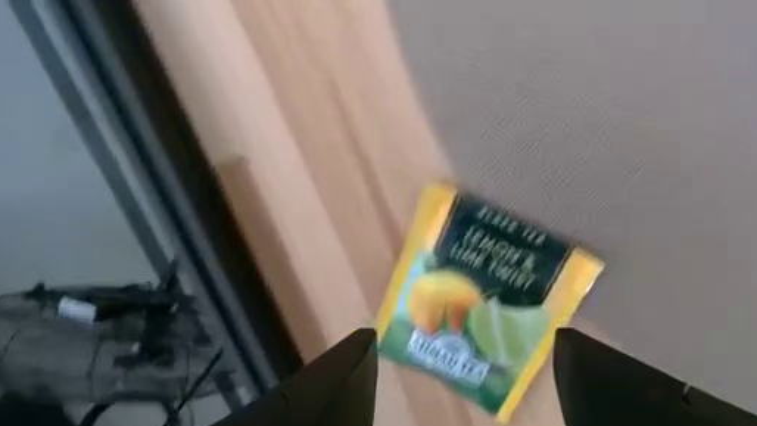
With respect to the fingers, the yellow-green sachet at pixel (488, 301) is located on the right.
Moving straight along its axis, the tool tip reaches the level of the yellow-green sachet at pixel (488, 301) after 65 mm.
